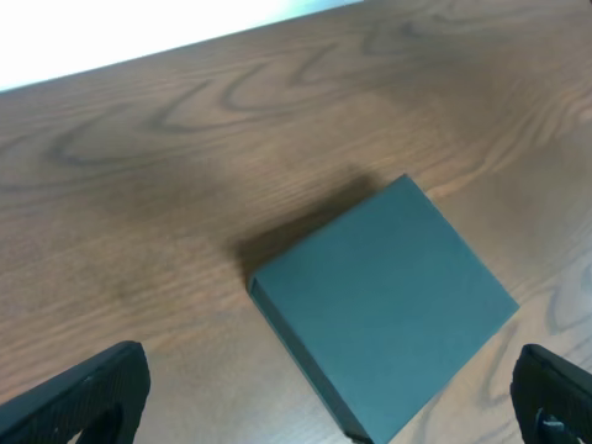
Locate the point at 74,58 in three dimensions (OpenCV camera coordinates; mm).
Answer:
(-269, -200, 508)

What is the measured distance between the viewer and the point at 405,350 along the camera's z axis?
35.3 centimetres

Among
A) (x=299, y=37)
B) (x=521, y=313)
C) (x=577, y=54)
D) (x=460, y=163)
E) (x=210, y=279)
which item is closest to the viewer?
(x=210, y=279)

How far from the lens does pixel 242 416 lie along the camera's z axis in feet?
1.297

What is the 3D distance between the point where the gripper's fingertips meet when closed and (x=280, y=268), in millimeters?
276

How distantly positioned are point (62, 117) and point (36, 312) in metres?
0.225

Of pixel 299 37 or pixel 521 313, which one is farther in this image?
pixel 299 37

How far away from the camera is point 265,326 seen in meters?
0.431

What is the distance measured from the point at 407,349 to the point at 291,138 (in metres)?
0.301

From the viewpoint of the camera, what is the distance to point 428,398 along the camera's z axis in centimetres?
33.9

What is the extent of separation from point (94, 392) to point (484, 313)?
1.239ft

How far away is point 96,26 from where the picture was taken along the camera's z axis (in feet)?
1.618

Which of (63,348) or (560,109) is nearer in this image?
(63,348)

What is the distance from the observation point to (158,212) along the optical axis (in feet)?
1.507

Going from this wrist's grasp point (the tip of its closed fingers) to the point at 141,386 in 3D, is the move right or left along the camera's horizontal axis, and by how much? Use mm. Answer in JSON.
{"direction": "left", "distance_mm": 43}

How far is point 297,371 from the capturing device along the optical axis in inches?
16.49

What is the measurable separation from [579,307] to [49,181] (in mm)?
663

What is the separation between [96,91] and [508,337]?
1.925 ft

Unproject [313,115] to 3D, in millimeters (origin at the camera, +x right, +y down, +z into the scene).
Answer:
(25, -145, 545)

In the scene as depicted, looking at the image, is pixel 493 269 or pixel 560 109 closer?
pixel 493 269

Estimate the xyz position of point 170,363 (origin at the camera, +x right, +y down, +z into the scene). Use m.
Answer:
(-0.122, 0.139, 0.404)

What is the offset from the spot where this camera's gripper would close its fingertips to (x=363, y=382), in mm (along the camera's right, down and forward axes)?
(51, 103, 242)

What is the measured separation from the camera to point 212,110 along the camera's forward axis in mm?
522

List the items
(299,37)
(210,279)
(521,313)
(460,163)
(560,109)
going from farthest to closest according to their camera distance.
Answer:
(560,109)
(299,37)
(460,163)
(521,313)
(210,279)

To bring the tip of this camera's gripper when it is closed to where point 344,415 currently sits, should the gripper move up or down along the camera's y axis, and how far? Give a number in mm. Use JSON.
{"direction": "down", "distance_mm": 140}

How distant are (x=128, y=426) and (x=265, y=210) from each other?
1.296 ft

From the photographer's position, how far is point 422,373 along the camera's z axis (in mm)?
347
